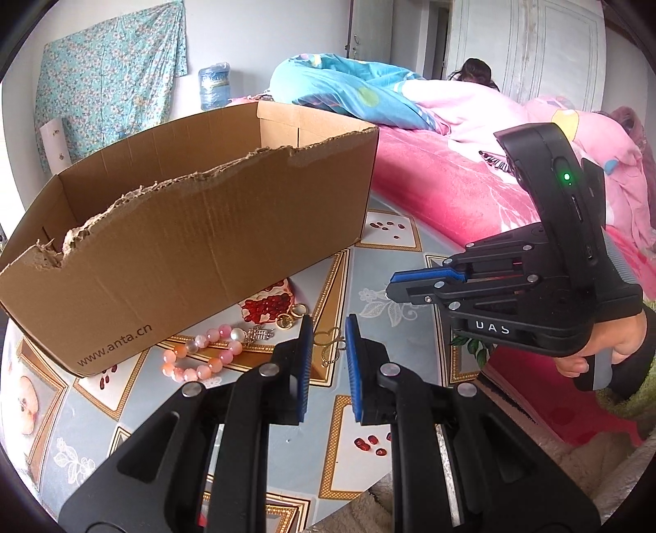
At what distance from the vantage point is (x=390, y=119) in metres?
0.504

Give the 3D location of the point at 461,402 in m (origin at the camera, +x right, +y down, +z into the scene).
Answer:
(0.040, 0.044, 0.061)

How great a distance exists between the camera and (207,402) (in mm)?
64

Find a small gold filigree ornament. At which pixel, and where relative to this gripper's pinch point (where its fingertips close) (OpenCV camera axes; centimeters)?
[324,340], offset (-0.4, 2.1, 4.1)

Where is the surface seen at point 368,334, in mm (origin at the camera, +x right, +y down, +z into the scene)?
(28, 54, 176)

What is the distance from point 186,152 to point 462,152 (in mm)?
510

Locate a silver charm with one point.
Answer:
[258, 334]

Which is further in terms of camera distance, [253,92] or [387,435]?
[253,92]

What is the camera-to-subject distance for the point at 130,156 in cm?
22.2

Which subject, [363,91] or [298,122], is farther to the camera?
[363,91]

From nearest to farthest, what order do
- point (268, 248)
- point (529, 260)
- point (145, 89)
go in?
point (529, 260) < point (268, 248) < point (145, 89)

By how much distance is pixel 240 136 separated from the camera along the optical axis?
1.022 feet

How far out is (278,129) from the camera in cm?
28.8

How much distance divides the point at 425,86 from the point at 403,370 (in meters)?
0.670

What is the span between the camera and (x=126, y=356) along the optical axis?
0.442 ft

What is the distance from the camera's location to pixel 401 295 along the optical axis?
189 millimetres

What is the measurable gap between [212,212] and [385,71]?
0.834 m

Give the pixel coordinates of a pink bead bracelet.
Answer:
[201,356]

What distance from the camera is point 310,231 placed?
7.70 inches

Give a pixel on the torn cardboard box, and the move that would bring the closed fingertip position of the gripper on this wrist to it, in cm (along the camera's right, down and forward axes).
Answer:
[184,238], offset (-8.3, -4.8, -0.4)

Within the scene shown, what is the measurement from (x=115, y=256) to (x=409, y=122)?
0.609 meters
